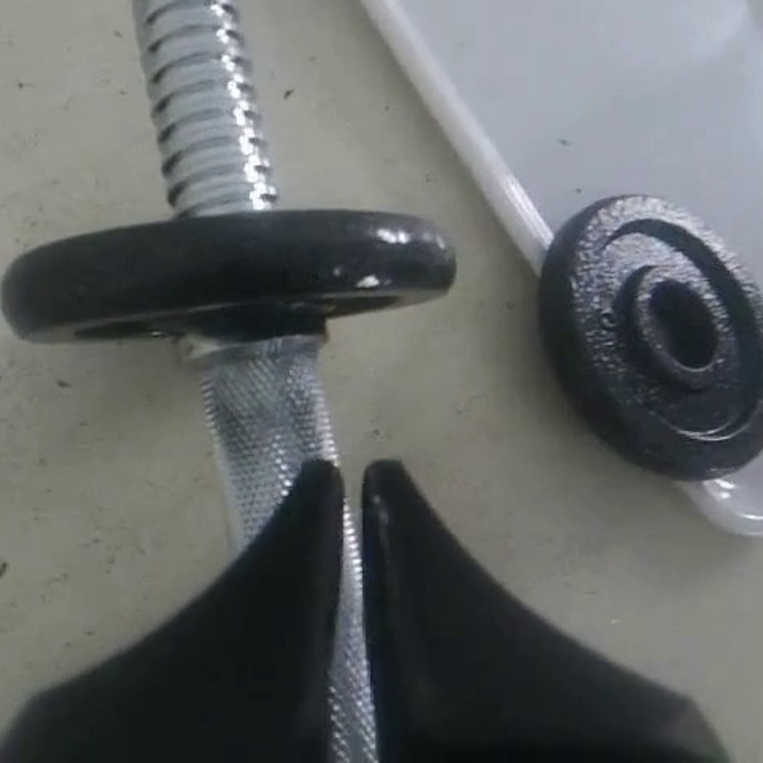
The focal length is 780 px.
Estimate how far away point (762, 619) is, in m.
0.249
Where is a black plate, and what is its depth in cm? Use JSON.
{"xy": [662, 334], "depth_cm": 24.1}
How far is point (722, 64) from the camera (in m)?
0.306
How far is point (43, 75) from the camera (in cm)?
21.6
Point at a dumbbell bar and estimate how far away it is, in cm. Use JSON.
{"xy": [263, 439], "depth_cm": 15.1}
